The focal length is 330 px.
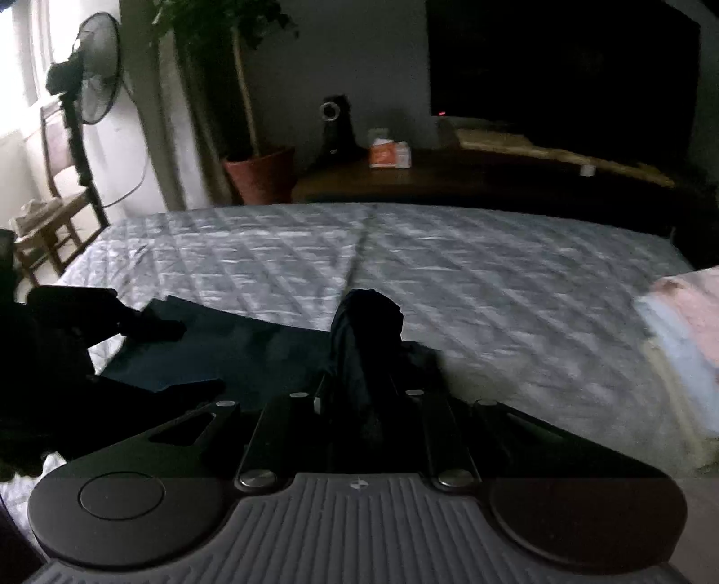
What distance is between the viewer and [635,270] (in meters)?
0.36

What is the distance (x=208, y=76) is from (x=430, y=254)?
1.08 m

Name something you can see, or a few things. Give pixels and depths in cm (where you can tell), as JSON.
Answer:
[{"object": "potted plant", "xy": [260, 175], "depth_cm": 92.6}, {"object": "fan", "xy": [95, 76]}, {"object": "bed", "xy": [494, 279], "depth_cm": 36.6}, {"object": "low wooden bench", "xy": [516, 170], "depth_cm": 79.0}, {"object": "garment", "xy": [366, 332]}, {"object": "chair", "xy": [69, 205]}]

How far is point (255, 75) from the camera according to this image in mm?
1042

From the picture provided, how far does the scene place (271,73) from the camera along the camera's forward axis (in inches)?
40.80

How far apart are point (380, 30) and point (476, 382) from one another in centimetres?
120.5

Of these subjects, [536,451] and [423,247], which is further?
[423,247]

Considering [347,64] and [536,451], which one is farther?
[347,64]

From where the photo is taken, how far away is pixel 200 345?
0.32 metres

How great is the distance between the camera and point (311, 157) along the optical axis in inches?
46.09

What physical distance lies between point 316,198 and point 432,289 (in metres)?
0.68

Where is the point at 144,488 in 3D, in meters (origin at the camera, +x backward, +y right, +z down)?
(-0.047, -0.041, 0.035)

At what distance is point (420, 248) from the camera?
1.383ft

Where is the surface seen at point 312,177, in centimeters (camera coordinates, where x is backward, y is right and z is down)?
(-99.5, -15.2, -40.3)

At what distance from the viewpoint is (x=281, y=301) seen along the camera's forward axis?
0.36m

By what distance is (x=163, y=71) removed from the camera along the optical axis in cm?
76.4

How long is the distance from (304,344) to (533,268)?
0.945 ft

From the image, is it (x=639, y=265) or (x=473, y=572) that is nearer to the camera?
(x=473, y=572)
